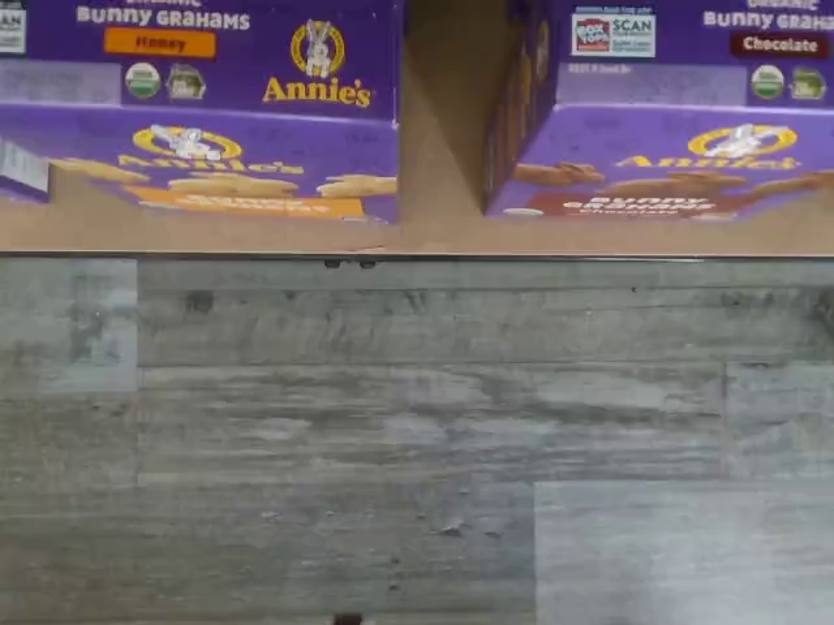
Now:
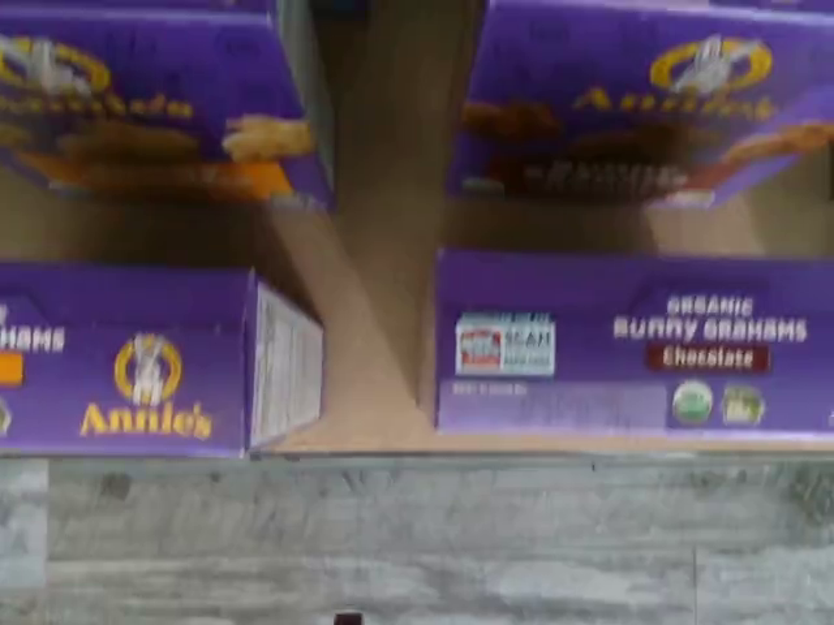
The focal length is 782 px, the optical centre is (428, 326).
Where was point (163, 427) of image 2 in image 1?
[331, 97]
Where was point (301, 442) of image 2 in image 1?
[377, 244]
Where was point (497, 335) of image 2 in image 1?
[607, 23]
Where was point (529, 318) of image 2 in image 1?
[634, 10]
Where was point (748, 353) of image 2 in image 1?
[813, 42]
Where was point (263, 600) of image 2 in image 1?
[335, 405]
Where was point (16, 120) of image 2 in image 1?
out of view
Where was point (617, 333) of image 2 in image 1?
[707, 23]
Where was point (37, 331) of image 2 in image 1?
[226, 15]
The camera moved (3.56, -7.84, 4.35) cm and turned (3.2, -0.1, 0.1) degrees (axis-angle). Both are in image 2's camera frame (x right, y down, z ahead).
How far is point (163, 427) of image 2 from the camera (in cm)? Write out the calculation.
Match in image 1: (331, 97)
Lens distortion: small
With the camera's turn undone = (331, 97) rotated by (-3.2, 0.1, -0.1) degrees = (333, 144)
Disparity in y = 144 − 427 = -283 px
Pixels from centre = 144 − 326 = -182 px
Depth = (focal length × move down − pixels from centre × move ahead) / disparity = (782 × (-7.84) − (-182) × 4.35) / (-283) = (-6130.88 − (-791.7)) / (-283) = -5339.18 / (-283) = 18.9 cm
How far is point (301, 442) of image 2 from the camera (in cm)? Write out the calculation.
Match in image 1: (377, 244)
Lens distortion: small
With the camera's turn undone = (377, 244) rotated by (-3.2, 0.1, -0.1) degrees = (378, 288)
Disparity in y = 288 − 442 = -154 px
Pixels from centre = 288 − 326 = -38 px
Depth = (focal length × move down − pixels from centre × move ahead) / disparity = (782 × (-7.84) − (-38) × 4.35) / (-154) = (-6130.88 − (-165.3)) / (-154) = -5965.58 / (-154) = 38.7 cm
